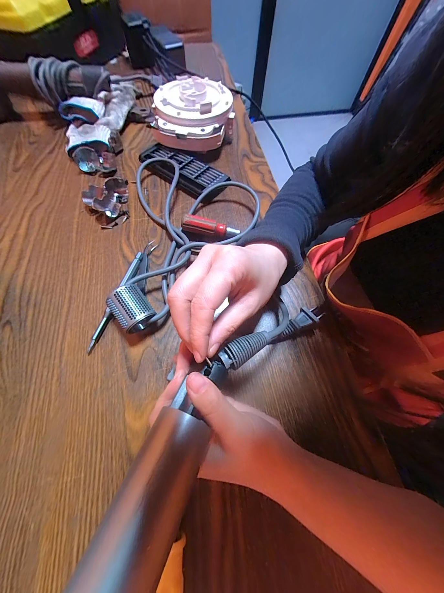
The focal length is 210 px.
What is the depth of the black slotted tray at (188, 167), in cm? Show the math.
Opposite edges: (144, 150), (220, 193)
Real span: about 15.5 cm
Span in the image = sqrt((220 - 144)^2 + (193 - 150)^2) = 87 px
Distance = focal length * real span / span in the image = 210 * 15.5 / 87 = 37.4 cm
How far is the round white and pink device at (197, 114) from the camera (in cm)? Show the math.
Opposite edges: (153, 113), (234, 113)
Real span: about 15.4 cm
Span in the image = 234 - 153 = 81 px
Distance = focal length * real span / span in the image = 210 * 15.4 / 81 = 39.9 cm
